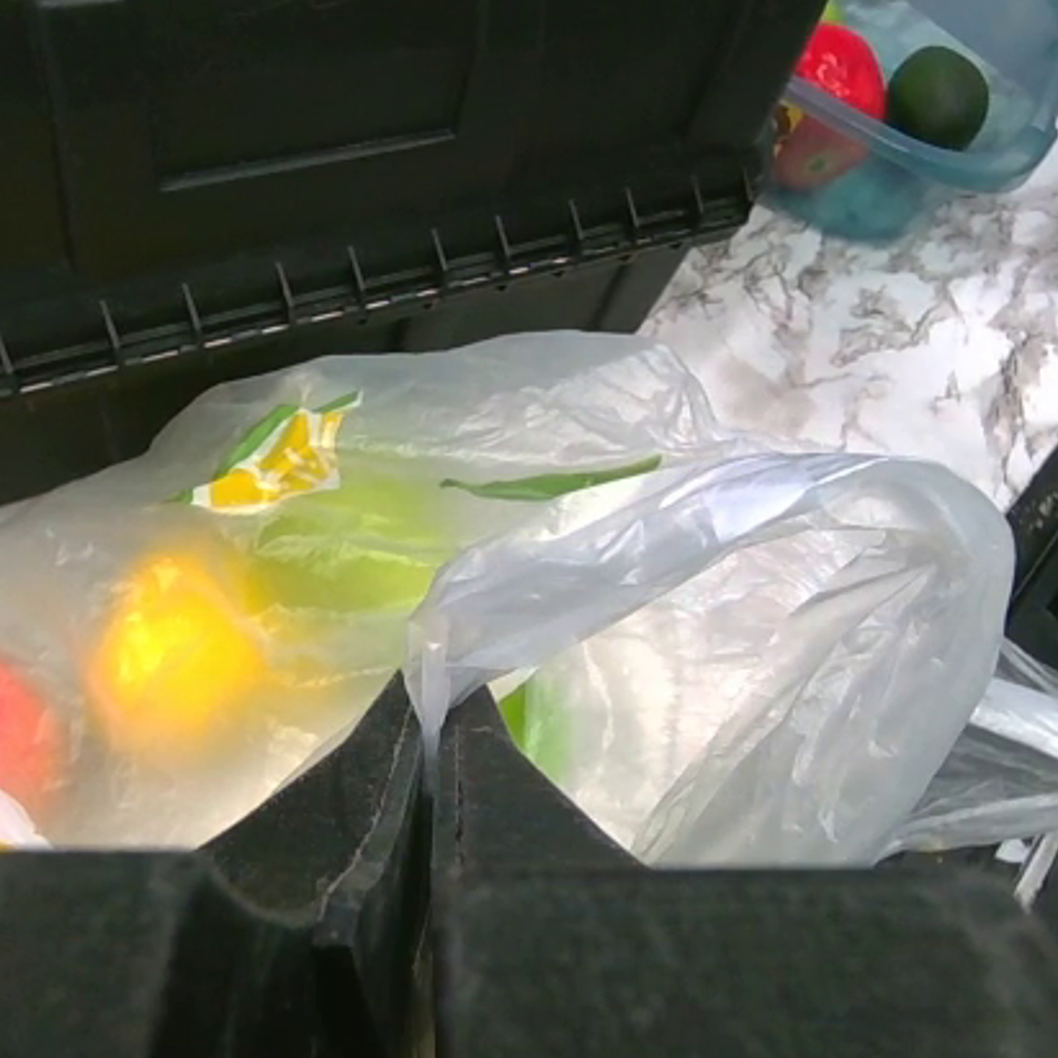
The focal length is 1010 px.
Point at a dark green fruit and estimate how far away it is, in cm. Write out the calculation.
Location: (935, 88)
Edge pixels: (896, 75), (984, 118)
Apparent size = √((984 - 896)² + (118 - 75)²) = 98 px
Real size ≈ 5.6 cm
Depth = focal length × real size / apparent size = 1010 × 5.6 / 98 = 57.7 cm
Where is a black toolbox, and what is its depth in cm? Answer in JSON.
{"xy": [27, 171], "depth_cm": 25.5}
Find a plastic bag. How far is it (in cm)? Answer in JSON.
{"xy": [1051, 758], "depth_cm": 25.7}
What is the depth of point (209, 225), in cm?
29.3
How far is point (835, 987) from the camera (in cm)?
3.1
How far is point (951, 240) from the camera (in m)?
0.591
